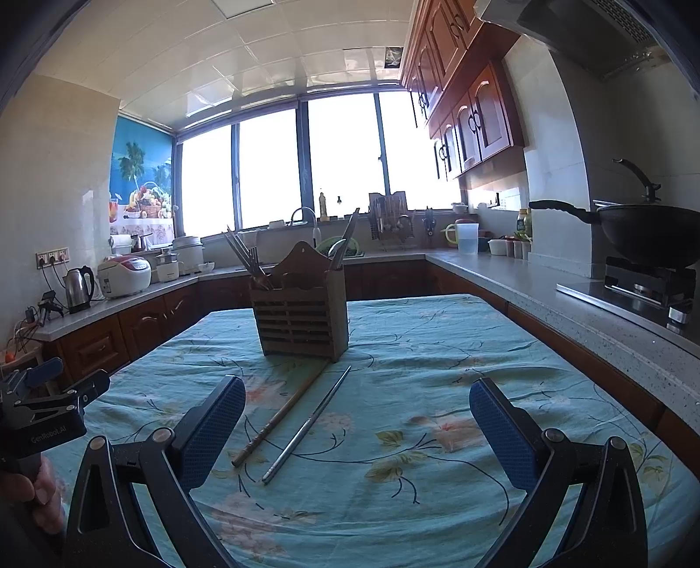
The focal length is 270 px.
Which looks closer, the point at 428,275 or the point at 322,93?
the point at 428,275

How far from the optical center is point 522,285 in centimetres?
54.1

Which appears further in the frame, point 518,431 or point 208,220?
point 208,220

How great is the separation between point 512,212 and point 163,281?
2.224 meters

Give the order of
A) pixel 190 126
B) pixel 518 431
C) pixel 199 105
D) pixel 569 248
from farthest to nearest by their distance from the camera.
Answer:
pixel 190 126 → pixel 199 105 → pixel 569 248 → pixel 518 431

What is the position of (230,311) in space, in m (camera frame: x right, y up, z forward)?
(-0.376, -0.037, 0.752)

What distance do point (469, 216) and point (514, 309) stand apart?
163.9 cm

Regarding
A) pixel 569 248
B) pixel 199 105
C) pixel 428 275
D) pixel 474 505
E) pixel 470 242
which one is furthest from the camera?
pixel 199 105

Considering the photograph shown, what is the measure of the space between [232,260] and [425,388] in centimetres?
208.7

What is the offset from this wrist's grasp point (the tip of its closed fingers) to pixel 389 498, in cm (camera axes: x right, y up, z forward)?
(2.4, -11.2, 3.0)

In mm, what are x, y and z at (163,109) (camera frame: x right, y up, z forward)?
(-1653, 1635, 1420)

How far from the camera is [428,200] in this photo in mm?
2030

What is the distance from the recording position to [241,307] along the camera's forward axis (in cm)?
156.0

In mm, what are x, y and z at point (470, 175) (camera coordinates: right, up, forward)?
(697, 756, 1409)

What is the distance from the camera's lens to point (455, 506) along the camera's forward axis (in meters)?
0.140

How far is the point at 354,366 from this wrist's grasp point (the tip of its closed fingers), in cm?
26.1

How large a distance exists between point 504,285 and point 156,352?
795 mm

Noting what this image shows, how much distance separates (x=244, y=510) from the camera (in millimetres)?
145

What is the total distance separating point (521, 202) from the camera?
118.3cm

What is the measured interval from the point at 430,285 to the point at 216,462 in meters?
1.321

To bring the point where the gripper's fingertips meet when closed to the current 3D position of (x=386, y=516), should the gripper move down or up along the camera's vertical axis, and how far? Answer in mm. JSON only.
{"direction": "down", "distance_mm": 116}

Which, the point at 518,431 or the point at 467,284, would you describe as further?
the point at 467,284

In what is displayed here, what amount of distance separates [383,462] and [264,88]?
8.373 feet

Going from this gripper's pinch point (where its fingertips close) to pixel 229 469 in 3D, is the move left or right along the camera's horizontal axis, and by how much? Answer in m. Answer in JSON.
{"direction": "left", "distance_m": 0.116}

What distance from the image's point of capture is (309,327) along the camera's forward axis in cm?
40.4

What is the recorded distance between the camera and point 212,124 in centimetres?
189.7

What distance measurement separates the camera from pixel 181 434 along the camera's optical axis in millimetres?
61
